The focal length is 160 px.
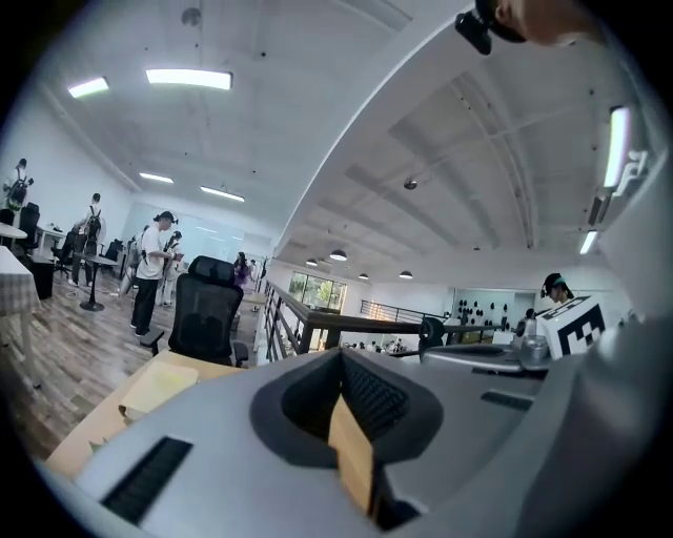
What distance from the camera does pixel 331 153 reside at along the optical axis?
106.5cm

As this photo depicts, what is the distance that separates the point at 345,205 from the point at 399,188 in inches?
64.94

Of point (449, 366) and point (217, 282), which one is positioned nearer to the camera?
point (449, 366)

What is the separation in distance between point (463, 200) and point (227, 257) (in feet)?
20.990

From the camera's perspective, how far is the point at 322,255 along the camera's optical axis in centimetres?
749.4

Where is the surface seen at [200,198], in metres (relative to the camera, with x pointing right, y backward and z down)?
(-4.193, -3.746, -2.231)

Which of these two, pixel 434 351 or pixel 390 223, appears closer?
pixel 434 351

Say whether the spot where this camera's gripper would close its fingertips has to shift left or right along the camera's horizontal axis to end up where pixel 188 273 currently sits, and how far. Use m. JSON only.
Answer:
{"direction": "left", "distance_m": 1.089}

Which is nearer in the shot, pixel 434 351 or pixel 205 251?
pixel 434 351

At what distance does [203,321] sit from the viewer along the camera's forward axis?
937 millimetres

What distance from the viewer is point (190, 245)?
3655 mm

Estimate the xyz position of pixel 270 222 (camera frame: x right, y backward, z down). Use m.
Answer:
(-2.173, -4.927, -1.596)

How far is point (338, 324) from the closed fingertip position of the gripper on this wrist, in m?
0.719

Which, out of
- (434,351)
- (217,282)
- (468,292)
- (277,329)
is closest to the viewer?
(434,351)

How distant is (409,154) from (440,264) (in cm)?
465.0

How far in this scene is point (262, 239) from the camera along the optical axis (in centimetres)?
486.9

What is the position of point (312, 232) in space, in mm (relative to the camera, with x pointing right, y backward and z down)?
(-935, -6213, -1502)

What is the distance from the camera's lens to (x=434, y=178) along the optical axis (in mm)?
2500

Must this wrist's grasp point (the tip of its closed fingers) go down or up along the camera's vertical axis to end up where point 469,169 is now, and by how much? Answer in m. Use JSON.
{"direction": "up", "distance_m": 1.826}

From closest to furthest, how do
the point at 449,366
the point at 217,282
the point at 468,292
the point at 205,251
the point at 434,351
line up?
the point at 449,366
the point at 434,351
the point at 217,282
the point at 205,251
the point at 468,292

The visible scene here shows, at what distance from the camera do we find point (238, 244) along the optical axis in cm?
446.0

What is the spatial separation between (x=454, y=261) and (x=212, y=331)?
6.814m

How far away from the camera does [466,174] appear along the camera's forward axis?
2144 millimetres

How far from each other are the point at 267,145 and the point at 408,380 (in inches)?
155.81

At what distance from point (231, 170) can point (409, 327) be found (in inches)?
206.16

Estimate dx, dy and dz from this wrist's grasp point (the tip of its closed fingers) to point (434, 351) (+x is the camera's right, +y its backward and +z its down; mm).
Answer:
(105, -43, 41)

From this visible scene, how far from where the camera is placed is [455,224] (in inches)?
150.08
